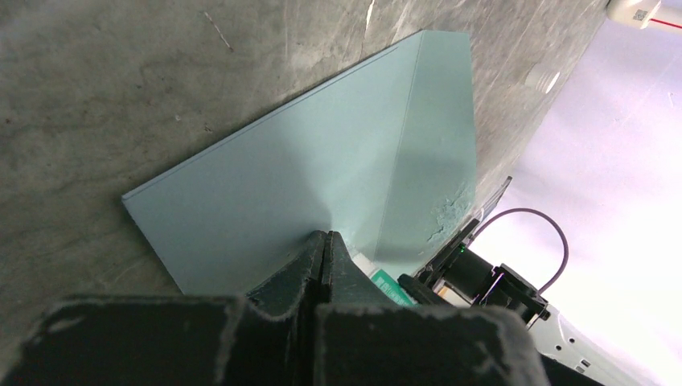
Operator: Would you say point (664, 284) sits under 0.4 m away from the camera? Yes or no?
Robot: no
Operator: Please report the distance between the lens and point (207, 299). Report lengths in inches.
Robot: around 1.4 in
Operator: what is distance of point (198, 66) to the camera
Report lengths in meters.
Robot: around 0.068 m
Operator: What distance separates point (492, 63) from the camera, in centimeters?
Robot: around 20.9 cm
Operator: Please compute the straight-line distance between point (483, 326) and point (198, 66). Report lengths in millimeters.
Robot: around 66 mm
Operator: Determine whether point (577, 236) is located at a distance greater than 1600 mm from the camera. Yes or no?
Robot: no
